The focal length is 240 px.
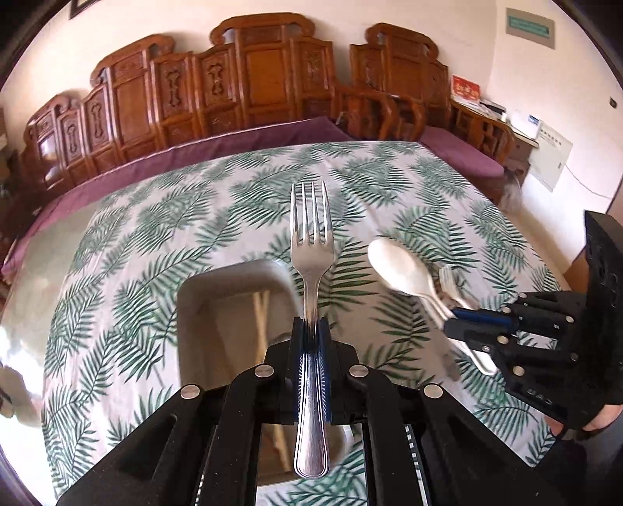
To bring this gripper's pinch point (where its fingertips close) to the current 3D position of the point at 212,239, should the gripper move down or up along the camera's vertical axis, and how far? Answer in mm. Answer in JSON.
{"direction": "up", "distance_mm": 73}

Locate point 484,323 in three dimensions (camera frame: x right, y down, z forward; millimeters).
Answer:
(125, 42, 137)

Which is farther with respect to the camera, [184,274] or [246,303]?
[184,274]

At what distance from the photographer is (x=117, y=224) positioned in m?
0.382

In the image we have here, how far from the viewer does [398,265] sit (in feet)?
0.574

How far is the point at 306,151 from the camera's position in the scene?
548 mm

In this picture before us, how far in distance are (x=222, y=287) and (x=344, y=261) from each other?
0.160 m

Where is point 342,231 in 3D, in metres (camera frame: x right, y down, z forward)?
(0.048, -0.050, 0.357)

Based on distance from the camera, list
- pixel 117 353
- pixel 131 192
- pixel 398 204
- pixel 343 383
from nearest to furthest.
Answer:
pixel 343 383 < pixel 117 353 < pixel 398 204 < pixel 131 192

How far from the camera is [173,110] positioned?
84.9cm

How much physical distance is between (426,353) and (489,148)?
1.362 meters

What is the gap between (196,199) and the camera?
41.8cm

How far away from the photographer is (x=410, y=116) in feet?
2.378

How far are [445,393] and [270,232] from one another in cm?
32.3

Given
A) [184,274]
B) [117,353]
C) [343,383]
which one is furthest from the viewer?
[184,274]

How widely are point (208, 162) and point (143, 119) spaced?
811 millimetres

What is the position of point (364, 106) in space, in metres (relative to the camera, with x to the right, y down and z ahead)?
(0.207, -0.615, 0.763)

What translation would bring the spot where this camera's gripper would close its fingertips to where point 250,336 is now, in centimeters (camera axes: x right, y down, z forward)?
(-6.5, 4.3, 11.6)

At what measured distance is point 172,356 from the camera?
0.742 feet

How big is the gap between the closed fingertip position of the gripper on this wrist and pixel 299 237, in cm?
5.9

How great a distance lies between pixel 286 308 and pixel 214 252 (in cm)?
14.5

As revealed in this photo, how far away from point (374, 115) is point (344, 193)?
0.552m

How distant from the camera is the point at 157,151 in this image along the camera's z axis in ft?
3.017

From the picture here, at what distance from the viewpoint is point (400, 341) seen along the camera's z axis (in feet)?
0.807

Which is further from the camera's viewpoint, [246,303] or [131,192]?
[131,192]

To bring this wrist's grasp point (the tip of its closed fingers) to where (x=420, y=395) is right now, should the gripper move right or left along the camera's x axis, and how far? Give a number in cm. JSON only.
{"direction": "right", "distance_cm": 3.6}

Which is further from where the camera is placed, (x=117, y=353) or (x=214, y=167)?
(x=214, y=167)
